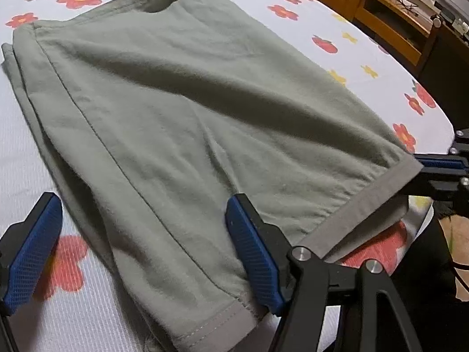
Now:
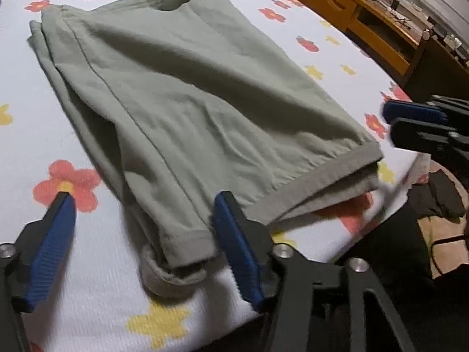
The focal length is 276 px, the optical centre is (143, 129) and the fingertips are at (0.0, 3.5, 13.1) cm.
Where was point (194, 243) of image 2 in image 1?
[210, 337]
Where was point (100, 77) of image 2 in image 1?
[78, 107]
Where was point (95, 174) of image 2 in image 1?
[80, 241]
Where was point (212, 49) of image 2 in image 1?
[211, 54]
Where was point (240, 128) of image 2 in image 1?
[252, 158]
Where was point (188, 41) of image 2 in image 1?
[181, 47]
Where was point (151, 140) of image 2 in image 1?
[143, 196]
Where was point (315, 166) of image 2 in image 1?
[352, 195]
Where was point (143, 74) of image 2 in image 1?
[129, 100]
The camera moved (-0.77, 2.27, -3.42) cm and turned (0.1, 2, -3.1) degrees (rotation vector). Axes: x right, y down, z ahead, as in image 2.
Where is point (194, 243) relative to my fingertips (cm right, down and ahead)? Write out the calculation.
Same point in image 1: (210, 337)
Lens distortion: too large to triangulate
Depth by eye ~ 10.2 cm
Right of the camera ~ 2.0 cm
Down from the camera ~ 4.6 cm
Offset = (right, down, depth) - fingertips = (2.0, 4.6, 10.2) - (0.0, 3.5, 13.1) = (2.0, 1.1, -2.9) cm
Between the fingers? maybe
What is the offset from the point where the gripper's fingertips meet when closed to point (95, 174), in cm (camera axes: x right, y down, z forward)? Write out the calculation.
Same point in image 1: (80, 241)
Lens distortion: too large to triangulate
Depth by eye ~ 14.0 cm
Right of the camera = (x - centre x) * depth / focal length = (95 - 143) * 14.0 / 276 = -2.4 cm
Down from the camera = (y - centre y) * depth / focal length = (174 - 129) * 14.0 / 276 = 2.3 cm
Offset = (right, down, depth) - fingertips = (-2.4, 2.3, 14.0) - (0.0, 3.5, 13.1) = (-2.4, -1.2, 0.9) cm
Between the fingers? maybe
